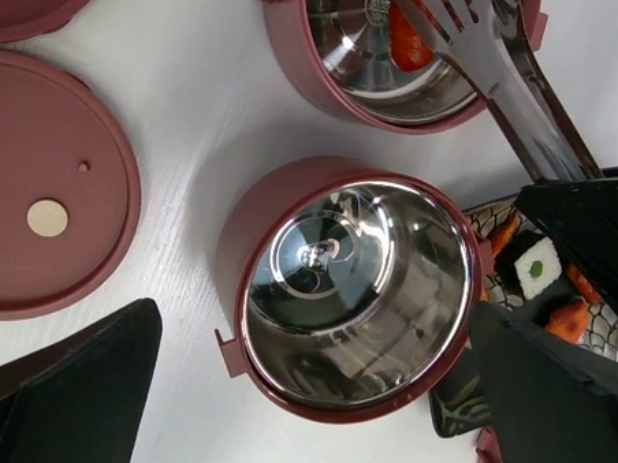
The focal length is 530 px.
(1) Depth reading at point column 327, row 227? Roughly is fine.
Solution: 36 cm
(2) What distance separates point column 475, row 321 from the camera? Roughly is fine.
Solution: 15 cm
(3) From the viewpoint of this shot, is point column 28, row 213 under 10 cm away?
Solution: no
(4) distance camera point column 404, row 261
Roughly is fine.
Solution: 36 cm
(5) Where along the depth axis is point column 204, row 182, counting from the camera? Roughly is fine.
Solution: 33 cm
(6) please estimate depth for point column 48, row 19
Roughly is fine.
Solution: 28 cm
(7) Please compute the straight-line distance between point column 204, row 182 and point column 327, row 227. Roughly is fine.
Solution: 9 cm
